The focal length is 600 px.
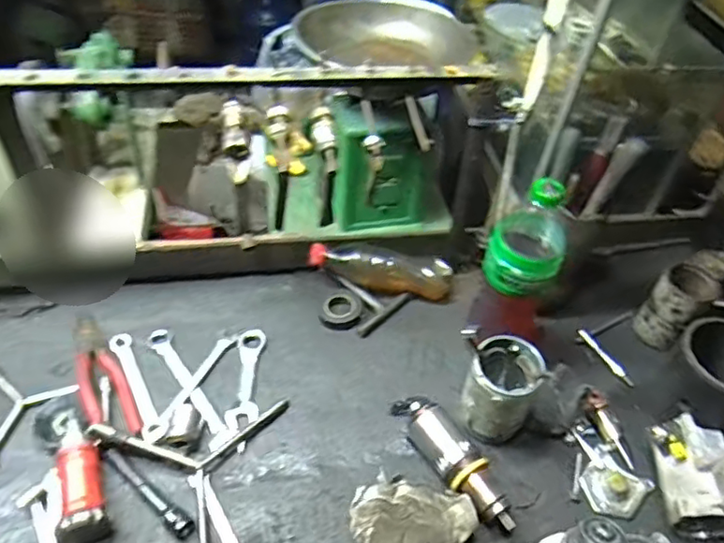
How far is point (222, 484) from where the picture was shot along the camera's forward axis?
0.649 m

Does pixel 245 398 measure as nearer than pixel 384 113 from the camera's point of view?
Yes

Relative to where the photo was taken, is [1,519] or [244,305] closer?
[1,519]

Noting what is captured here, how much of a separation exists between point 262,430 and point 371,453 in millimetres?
127

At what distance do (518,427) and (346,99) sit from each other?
50.9 cm

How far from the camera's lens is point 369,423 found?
70.9 cm

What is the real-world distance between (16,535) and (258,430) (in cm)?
25.3

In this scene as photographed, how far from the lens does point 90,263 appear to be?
1.194 metres

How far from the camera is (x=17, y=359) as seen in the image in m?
0.744

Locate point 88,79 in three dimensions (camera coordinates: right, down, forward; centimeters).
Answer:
(-25.7, -18.1, 58.3)

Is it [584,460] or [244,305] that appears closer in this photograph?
[584,460]

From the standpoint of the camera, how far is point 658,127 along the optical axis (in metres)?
0.884

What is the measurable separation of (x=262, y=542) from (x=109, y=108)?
68.3cm

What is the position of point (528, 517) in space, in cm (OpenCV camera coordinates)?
(17.9, 26.3, 63.7)

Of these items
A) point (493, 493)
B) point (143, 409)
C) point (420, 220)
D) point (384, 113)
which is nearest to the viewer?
point (493, 493)

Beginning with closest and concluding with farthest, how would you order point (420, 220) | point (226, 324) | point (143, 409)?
point (143, 409)
point (226, 324)
point (420, 220)

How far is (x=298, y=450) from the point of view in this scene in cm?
68.1

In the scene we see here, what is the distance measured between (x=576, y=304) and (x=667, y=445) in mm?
314

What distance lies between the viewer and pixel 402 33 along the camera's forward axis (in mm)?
899

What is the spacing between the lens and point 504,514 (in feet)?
1.986

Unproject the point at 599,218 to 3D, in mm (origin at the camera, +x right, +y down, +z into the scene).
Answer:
(288, -64, 715)

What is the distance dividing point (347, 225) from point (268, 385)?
32.6 centimetres

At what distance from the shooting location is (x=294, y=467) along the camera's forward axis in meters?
0.667
